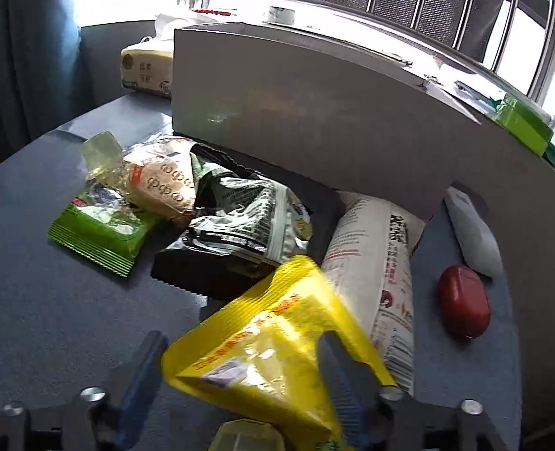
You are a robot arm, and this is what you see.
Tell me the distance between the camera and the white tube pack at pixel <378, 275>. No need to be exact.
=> The camera is separated from the white tube pack at pixel <378, 275> by 145 mm.
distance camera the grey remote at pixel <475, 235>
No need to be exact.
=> The distance between the camera and the grey remote at pixel <475, 235> comes out to 243 mm.
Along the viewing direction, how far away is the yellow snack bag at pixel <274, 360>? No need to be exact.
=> In this image, the depth of the yellow snack bag at pixel <274, 360> is roughly 103 mm.
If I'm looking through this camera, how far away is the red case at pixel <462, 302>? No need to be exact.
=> The distance between the lens and the red case at pixel <462, 302> is 174 mm.
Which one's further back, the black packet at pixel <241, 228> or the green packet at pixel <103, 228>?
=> Between the black packet at pixel <241, 228> and the green packet at pixel <103, 228>, the more distant from the lens is the green packet.
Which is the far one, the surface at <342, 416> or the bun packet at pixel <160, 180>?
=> Ranking the surface at <342, 416> and the bun packet at pixel <160, 180> by depth, the farther comes out as the bun packet at pixel <160, 180>.
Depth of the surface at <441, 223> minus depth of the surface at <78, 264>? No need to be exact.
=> Taking the surface at <78, 264> as the reference, the surface at <441, 223> is farther away by 131 mm.
